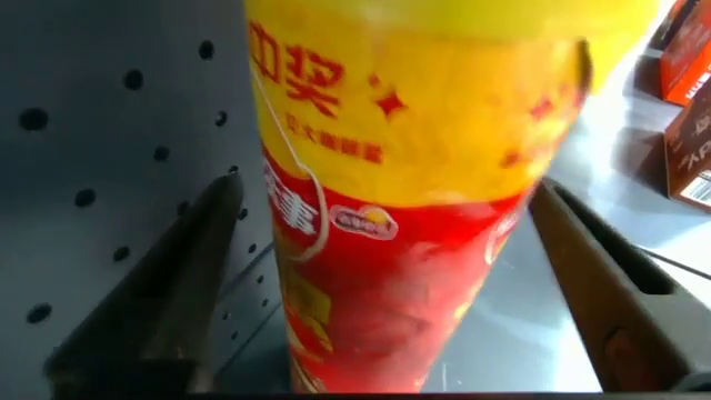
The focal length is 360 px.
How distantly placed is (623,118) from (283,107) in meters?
0.501

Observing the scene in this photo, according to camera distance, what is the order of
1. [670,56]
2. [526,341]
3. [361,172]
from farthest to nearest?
[670,56] > [526,341] > [361,172]

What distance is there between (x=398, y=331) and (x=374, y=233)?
0.116ft

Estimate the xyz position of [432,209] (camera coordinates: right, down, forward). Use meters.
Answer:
(0.014, 0.001, 0.066)

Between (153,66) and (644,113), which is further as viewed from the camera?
(644,113)

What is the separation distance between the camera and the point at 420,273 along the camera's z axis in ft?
0.254

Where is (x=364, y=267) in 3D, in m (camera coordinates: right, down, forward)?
(0.002, 0.013, 0.078)

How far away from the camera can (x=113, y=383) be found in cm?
6.0

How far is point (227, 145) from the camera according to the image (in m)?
0.139

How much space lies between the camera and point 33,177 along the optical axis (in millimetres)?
87

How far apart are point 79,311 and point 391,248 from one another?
3.99 inches

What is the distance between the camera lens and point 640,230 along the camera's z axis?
305mm

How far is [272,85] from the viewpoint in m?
0.061

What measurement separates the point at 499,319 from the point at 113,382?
21.9 cm

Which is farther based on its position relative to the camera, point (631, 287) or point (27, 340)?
point (27, 340)

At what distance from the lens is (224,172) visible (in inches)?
5.67

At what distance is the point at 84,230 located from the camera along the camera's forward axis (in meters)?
0.103

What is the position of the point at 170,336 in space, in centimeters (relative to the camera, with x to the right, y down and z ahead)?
(-3.7, 2.7, 7.4)

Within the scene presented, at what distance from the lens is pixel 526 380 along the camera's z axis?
0.205 m

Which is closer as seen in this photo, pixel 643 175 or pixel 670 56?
pixel 643 175

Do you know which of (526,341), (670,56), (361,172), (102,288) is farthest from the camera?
(670,56)

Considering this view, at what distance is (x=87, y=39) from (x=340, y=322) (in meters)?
0.089
